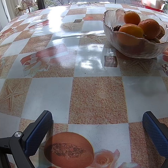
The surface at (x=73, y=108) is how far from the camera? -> approx. 12.2 centimeters
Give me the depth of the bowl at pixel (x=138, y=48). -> approx. 13.0 centimeters
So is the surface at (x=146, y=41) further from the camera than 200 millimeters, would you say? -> no
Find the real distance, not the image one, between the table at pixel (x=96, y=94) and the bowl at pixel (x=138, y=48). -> approx. 8.6 centimeters
